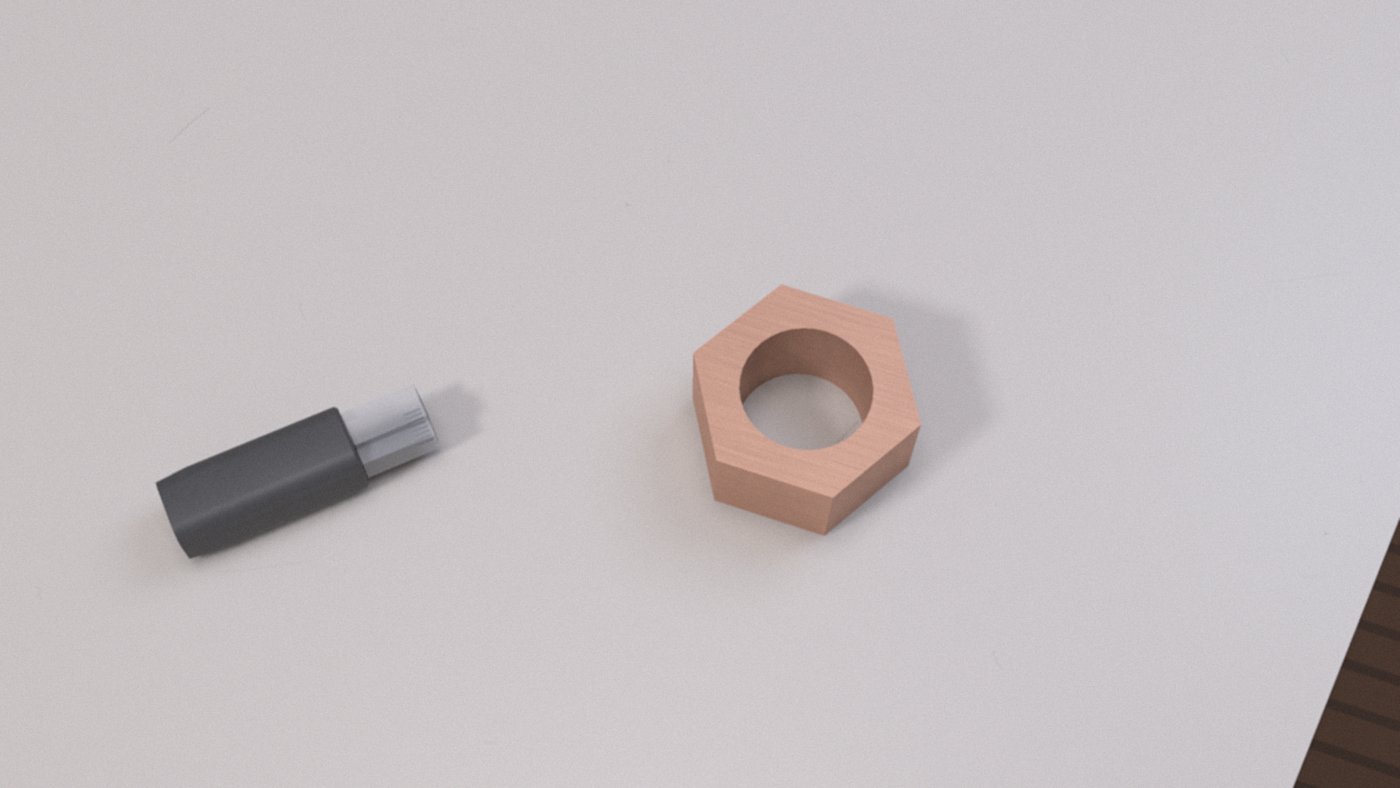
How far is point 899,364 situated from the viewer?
0.34 meters

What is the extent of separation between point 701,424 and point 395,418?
5.8cm

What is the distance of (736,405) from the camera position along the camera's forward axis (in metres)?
0.34

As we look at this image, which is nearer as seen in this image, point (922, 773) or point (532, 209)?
point (922, 773)

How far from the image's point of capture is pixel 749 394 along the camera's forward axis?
362 millimetres

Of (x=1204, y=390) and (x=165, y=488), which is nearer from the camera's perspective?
(x=165, y=488)

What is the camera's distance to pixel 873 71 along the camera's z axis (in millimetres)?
395

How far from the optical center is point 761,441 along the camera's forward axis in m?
0.34

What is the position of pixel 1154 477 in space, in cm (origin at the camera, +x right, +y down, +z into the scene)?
(8.8, 1.6, 35.7)

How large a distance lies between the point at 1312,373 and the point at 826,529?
0.10 m

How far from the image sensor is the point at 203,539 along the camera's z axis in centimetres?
33.8

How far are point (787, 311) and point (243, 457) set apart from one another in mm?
105

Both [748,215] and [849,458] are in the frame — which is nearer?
[849,458]

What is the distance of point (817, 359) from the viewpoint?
358 millimetres

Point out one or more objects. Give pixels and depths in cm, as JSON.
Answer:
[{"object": "plug", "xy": [293, 470], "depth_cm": 34.0}]

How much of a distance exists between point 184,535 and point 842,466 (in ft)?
0.40

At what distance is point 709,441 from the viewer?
0.34m

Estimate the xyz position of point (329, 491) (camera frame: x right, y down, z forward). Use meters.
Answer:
(-0.069, 0.018, 0.344)
